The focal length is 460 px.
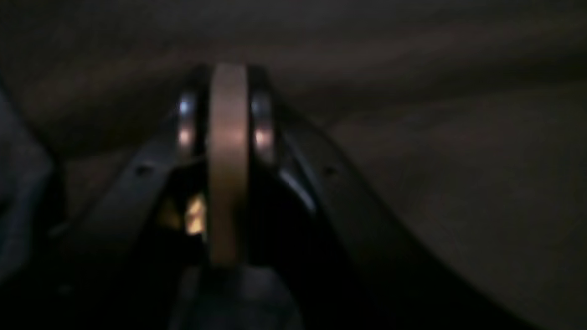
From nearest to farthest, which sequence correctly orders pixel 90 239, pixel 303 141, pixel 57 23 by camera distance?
pixel 90 239, pixel 303 141, pixel 57 23

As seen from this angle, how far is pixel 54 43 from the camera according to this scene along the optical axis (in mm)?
147

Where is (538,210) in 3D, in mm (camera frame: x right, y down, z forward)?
(78, 14, 160)

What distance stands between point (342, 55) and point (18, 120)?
112 mm

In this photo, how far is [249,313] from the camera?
0.469 ft

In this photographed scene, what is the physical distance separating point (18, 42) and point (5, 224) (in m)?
0.063

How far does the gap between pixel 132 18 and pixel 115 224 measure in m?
0.106

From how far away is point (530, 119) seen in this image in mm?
160

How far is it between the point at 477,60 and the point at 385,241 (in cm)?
11.1

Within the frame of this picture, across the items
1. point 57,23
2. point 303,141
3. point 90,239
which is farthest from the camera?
point 57,23

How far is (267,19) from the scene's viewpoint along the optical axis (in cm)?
15.3

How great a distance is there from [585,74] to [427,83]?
0.051 m

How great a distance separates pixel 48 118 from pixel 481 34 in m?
0.148

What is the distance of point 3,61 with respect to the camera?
0.146 metres

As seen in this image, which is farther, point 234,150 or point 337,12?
point 337,12

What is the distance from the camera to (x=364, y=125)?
0.510ft

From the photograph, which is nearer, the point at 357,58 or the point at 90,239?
the point at 90,239

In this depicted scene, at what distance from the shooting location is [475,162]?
15.8 centimetres

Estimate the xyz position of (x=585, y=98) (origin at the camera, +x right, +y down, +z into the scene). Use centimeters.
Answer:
(9.4, -2.2, 16.1)

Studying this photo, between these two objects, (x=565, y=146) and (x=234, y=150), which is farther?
(x=565, y=146)

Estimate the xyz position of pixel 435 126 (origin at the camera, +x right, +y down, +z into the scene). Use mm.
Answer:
(46, -13, 157)

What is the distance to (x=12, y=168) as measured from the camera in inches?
5.73

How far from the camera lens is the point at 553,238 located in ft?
0.526
